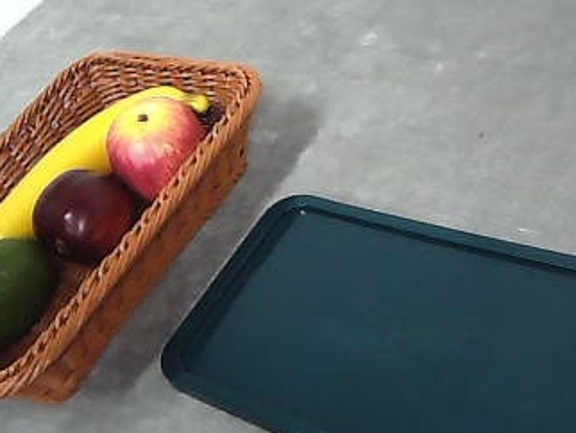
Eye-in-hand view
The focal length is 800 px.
### How much distance separates the camera from point (x=507, y=314), in mm? Answer in JSON.
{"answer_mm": 447}

### Depth-wise, which is further back, point (x=179, y=272) or point (x=349, y=45)? Answer in JSON.
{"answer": "point (x=349, y=45)"}

### Judging from the image, how far is point (x=111, y=43) from point (x=410, y=324), in mm? Answer in JSON.
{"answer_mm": 484}

